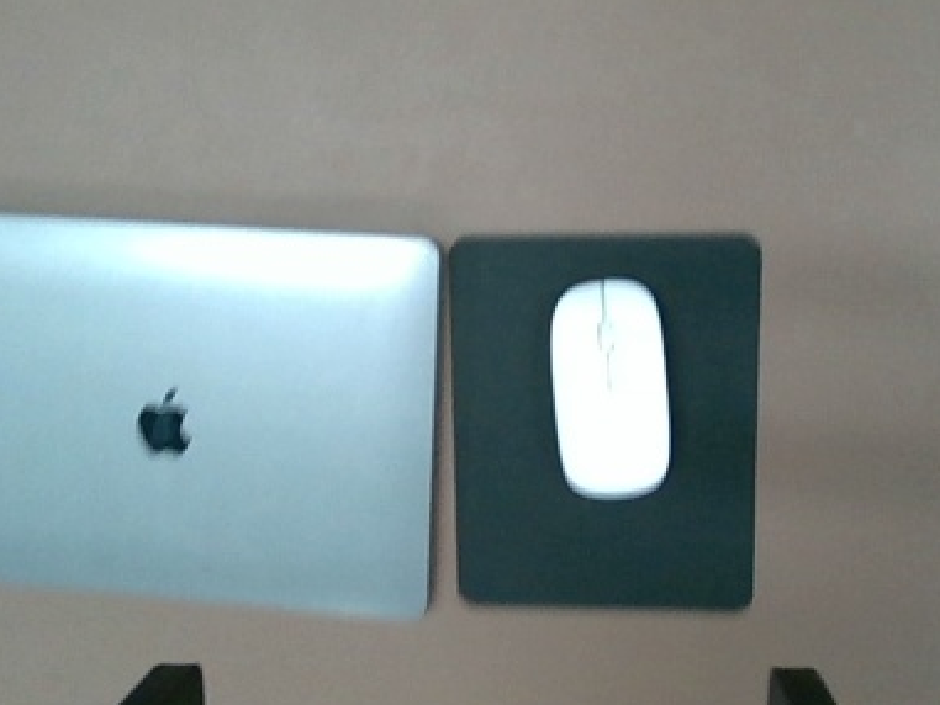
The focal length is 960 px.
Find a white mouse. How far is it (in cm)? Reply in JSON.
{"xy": [605, 331], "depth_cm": 49.6}
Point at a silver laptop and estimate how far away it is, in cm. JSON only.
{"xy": [156, 407], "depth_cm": 52.9}
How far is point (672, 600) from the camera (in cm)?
53.1
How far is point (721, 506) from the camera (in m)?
0.520
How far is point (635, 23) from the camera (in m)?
0.484
